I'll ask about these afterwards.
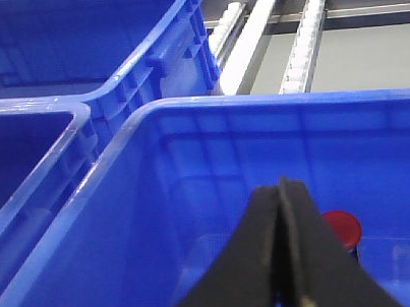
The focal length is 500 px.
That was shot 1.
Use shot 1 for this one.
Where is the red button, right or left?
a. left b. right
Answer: b. right
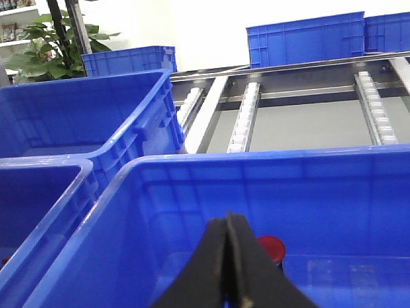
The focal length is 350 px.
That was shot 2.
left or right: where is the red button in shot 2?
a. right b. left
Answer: a. right
